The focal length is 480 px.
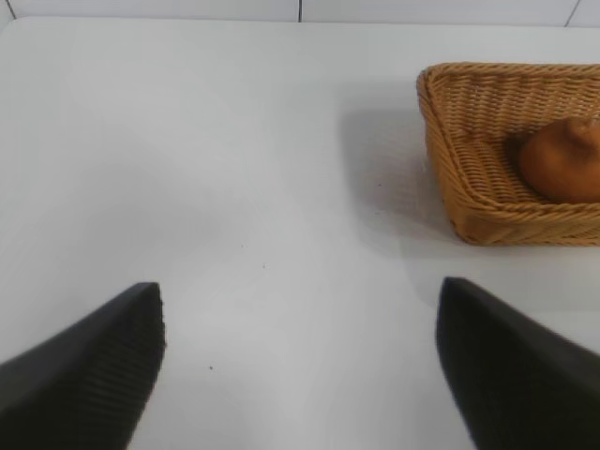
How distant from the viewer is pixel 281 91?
0.582 meters

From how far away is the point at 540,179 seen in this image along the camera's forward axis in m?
0.470

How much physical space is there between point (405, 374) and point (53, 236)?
1.053 feet

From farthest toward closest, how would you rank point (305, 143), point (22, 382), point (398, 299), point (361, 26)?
1. point (361, 26)
2. point (305, 143)
3. point (398, 299)
4. point (22, 382)

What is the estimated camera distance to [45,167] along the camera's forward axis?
1.589ft

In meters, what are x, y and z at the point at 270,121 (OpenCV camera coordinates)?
(-0.040, -0.103, 0.546)

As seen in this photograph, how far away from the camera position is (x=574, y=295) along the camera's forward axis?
1.365ft

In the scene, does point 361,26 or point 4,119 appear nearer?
point 4,119

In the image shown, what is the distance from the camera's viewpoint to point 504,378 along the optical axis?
9.0 cm

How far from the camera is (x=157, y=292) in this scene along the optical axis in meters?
0.119

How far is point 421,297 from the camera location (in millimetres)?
409

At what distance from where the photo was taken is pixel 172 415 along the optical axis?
0.337 m

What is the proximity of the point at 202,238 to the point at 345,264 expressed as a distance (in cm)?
13.0

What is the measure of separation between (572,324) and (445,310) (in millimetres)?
342

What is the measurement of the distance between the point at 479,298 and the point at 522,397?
0.084ft

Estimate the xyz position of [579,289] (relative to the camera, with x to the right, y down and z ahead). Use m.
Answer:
(0.236, 0.066, 0.421)

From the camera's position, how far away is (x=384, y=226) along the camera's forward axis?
1.498ft

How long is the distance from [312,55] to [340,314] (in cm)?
37.4

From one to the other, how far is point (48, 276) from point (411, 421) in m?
0.310

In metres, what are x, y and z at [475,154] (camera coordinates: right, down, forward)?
(0.179, -0.062, 0.514)

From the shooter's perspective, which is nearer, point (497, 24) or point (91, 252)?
point (91, 252)

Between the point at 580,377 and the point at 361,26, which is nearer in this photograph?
the point at 580,377

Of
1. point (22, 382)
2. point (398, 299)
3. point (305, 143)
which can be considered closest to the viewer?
point (22, 382)
